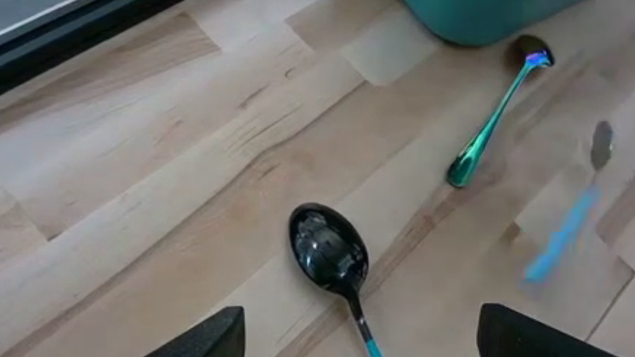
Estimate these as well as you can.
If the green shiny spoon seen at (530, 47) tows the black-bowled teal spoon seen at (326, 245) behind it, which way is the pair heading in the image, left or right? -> right
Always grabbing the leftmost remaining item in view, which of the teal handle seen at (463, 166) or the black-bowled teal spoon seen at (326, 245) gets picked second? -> the teal handle
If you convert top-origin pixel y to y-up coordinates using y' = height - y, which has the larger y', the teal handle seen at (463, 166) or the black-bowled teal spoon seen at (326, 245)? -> the teal handle
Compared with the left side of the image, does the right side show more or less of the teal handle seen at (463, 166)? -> more
